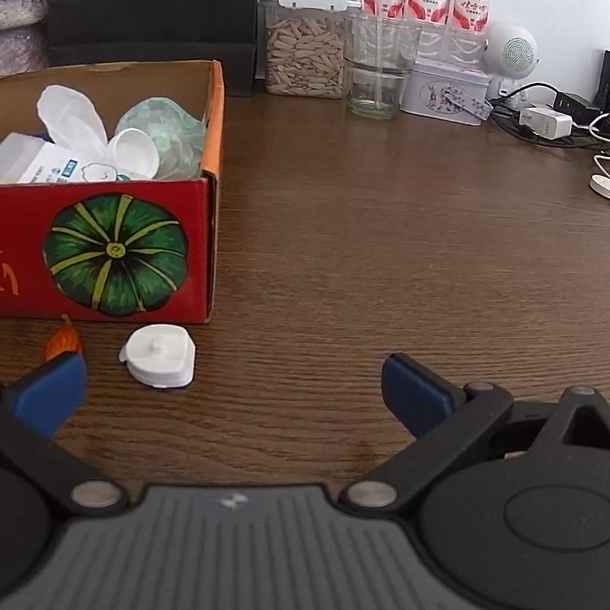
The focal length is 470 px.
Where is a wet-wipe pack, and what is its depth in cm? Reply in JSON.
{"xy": [33, 166], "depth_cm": 19.4}
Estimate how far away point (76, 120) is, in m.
0.221
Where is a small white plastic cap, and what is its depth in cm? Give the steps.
Pixel: (158, 355)
Endpoints: (121, 354), (195, 358)
Size in the image = sqrt((195 - 121)^2 + (358 - 354)^2) = 74 px
Real size: about 2.9 cm
Depth = focal length * real size / size in the image = 470 * 2.9 / 74 = 18.4 cm
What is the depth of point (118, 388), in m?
0.173
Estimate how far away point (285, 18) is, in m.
0.487
